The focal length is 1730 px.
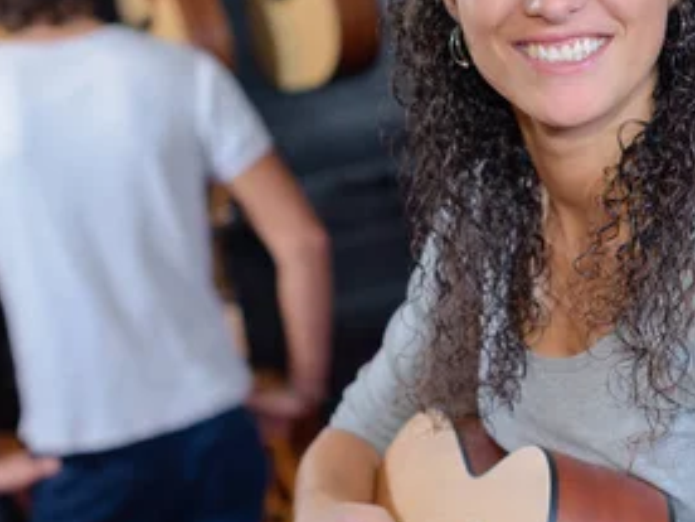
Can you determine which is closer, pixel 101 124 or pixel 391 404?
pixel 391 404

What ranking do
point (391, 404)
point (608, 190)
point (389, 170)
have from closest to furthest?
point (608, 190), point (391, 404), point (389, 170)

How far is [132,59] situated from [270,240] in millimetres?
395

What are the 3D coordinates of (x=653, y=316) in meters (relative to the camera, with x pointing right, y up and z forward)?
(0.25, -0.05, 1.43)

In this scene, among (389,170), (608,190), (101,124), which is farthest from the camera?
(389,170)

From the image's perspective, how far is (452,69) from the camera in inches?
63.8

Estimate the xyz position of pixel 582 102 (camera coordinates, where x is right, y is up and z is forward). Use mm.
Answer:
(196, 132, 1438)

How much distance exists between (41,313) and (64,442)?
0.73 ft

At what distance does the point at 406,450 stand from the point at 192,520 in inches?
46.9

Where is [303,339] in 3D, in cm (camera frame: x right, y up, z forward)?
(-8, -14, 309)

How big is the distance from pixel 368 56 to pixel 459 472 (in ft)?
7.39

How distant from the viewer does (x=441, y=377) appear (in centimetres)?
175

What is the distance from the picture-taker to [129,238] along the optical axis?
2.91 meters

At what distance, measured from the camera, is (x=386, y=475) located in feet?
6.19

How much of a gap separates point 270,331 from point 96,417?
1558mm

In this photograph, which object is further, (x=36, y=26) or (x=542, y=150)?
(x=36, y=26)

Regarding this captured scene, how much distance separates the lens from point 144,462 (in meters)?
2.94

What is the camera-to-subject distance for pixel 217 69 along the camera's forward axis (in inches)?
116

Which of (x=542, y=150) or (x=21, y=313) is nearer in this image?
(x=542, y=150)

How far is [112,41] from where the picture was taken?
115 inches

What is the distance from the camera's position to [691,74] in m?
1.47

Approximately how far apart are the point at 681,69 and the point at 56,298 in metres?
1.68

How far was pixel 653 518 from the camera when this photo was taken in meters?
1.48
